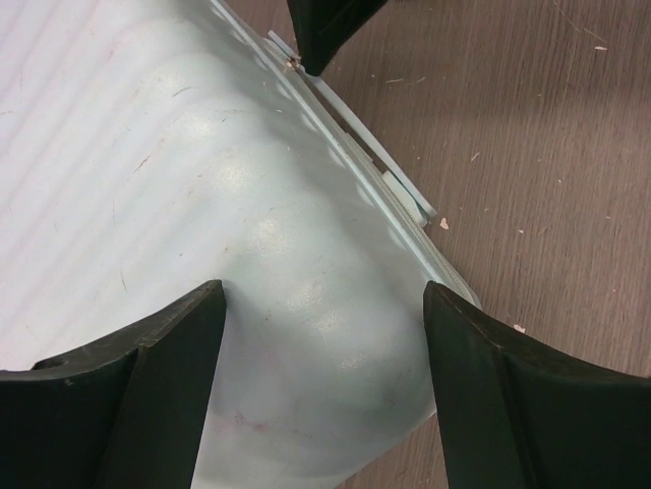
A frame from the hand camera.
### For the spot at x=252, y=313 and the spot at x=160, y=421, which is farther from the camera?
The spot at x=252, y=313

### How much distance separates the camera from the spot at x=508, y=421?
0.076 m

### Tell me how far into the scene the spot at x=512, y=64 sits, measured from the camera.
0.345 m

### Give the depth of the spot at x=144, y=146 relative to the camera.
0.174 m

### Report the depth value at the spot at x=319, y=268.
0.140 m

